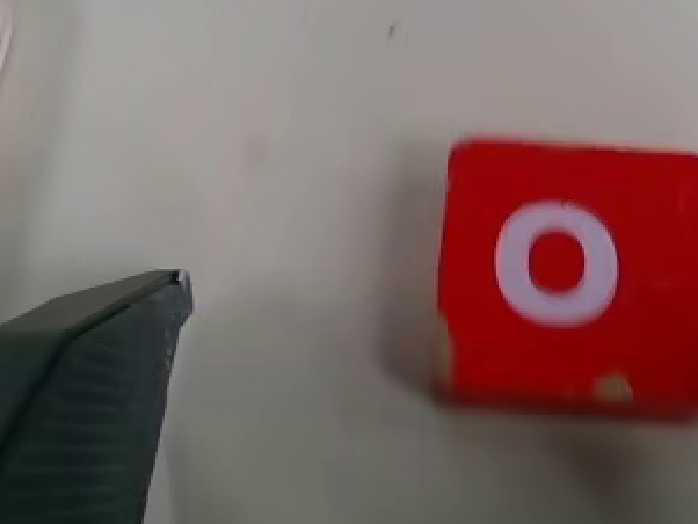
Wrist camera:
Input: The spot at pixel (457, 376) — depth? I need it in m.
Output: It's about 0.102 metres away.
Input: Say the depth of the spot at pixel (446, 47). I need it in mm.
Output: I'd estimate 134 millimetres.
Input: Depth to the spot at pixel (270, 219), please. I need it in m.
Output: Looks like 0.123 metres.
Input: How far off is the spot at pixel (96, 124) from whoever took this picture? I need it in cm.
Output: Estimated at 13.1 centimetres.
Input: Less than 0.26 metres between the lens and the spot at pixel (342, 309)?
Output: yes
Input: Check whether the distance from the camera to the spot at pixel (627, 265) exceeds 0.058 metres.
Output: yes
